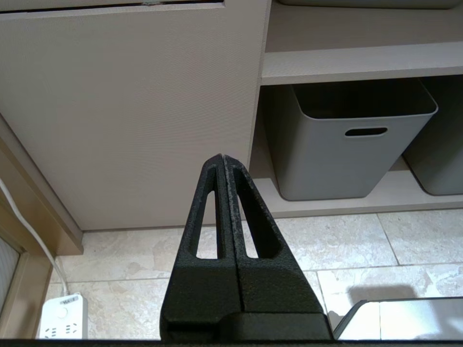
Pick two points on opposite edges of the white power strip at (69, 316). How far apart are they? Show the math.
True size ≈ 10.0 cm
Opposite edges: (41, 316), (87, 316)
Size in the image = 87 − 41 = 46 px
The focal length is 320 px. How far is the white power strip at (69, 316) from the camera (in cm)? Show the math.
Distance = focal length × true size / size in the image = 320 × 10.0 / 46 = 69.6 cm
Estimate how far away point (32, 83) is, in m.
0.454
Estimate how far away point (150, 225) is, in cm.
81.2
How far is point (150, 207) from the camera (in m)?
0.743
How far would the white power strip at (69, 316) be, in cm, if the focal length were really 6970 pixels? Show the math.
Distance = focal length × true size / size in the image = 6970 × 10.0 / 46 = 1515.2 cm
